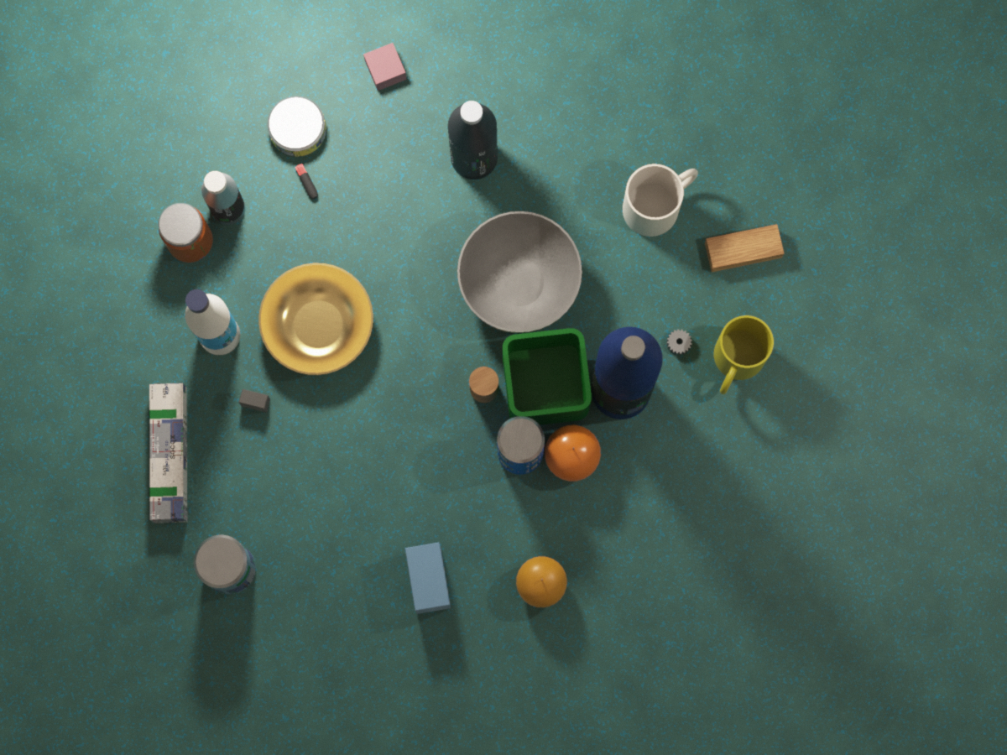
**Find the distance between the bottle at [472, 140] and the camera.
a) 0.42 meters
b) 1.53 meters
c) 0.80 meters
d) 2.92 meters**
d) 2.92 meters

**The bottle at [472, 140] to the bowl at [315, 319], how far?
a) 0.36 meters
b) 0.19 meters
c) 0.70 meters
d) 0.10 meters**
a) 0.36 meters

**what depth is point [556, 271] at
a) 5.28 meters
b) 3.05 meters**
b) 3.05 meters

**What depth would a depth sensor at the camera report for the plug at [307, 182]?
a) 0.95 meters
b) 1.40 meters
c) 3.07 meters
d) 2.07 meters**
c) 3.07 meters

